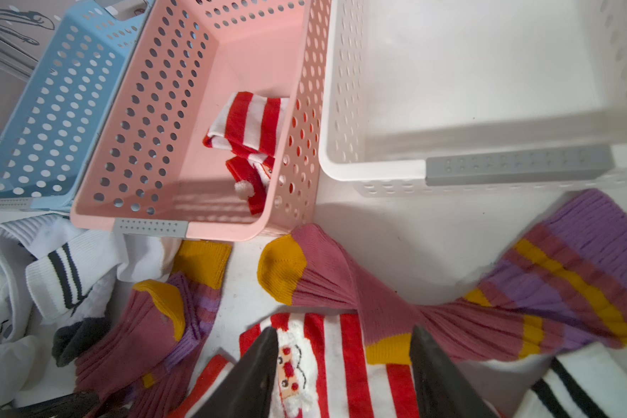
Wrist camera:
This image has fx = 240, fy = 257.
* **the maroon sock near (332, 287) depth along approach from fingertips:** 86mm.
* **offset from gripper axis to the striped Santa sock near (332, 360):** Left 8mm; down 89mm.
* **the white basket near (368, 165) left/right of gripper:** Right.
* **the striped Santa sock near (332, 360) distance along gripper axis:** 47mm.
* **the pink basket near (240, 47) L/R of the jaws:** Left.
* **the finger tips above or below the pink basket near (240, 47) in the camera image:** Below.
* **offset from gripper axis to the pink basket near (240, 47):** Left 147mm; up 120mm.
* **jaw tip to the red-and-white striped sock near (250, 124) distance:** 196mm.
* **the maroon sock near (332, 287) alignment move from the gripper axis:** Left 9mm; down 60mm.
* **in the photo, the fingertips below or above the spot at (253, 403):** Above.
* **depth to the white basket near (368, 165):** 140mm.
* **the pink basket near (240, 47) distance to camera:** 338mm.
